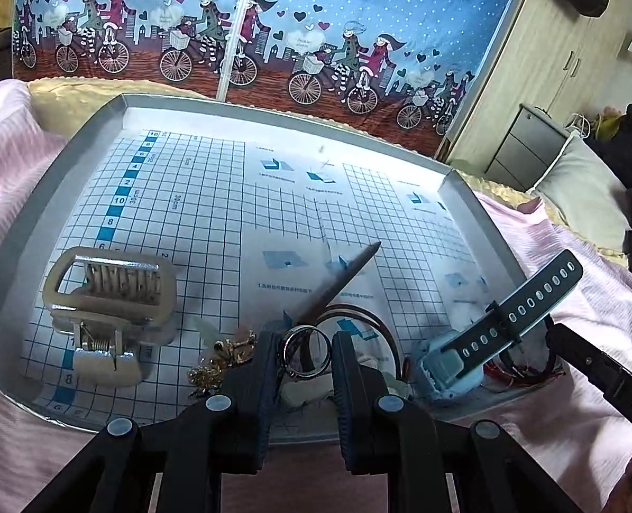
point x=301, y=510 depth from viewpoint (cm)	10.7
point x=422, y=103 depth from viewpoint (cm)	91.1
point x=423, y=440 depth from viewpoint (cm)	6.4
point x=213, y=509 depth from viewpoint (cm)	4.6
point x=539, y=189 depth from viewpoint (cm)	69.5
point x=144, y=76 depth from viewpoint (cm)	70.1
